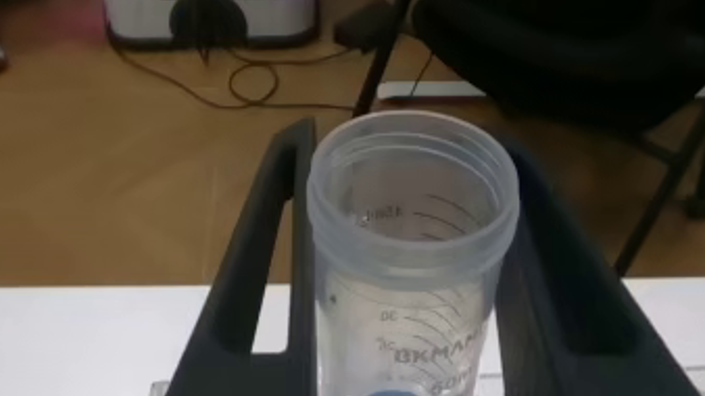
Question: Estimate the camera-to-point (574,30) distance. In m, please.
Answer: 0.89

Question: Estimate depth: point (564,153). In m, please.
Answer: 1.54

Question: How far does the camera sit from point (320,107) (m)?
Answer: 1.64

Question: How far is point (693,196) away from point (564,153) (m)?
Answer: 0.29

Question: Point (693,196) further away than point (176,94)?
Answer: no

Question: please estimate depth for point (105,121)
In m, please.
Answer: 1.58

